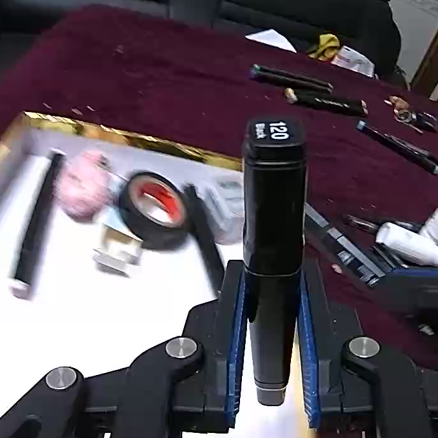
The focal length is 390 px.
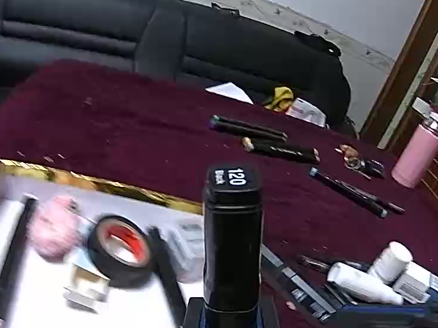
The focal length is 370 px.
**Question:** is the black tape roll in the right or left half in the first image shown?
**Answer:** Left.

